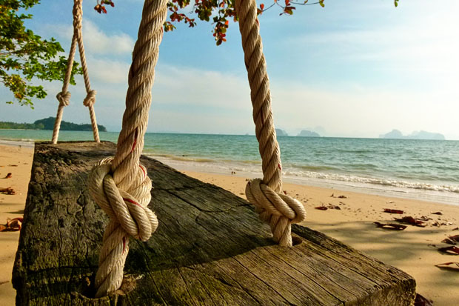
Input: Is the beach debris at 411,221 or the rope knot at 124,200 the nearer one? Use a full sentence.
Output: Of the two, the beach debris at 411,221 and the rope knot at 124,200, the one nearest the camera is the rope knot.
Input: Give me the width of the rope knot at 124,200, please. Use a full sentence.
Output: To grasp the rope knot at 124,200, the gripper must open about 7 centimeters.
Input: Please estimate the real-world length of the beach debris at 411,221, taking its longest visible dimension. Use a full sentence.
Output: The real-world length of the beach debris at 411,221 comes to approximately 15 centimeters.
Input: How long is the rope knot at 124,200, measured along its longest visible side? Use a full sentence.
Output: Taking its longest dimension, the rope knot at 124,200 measures about 11 centimeters.
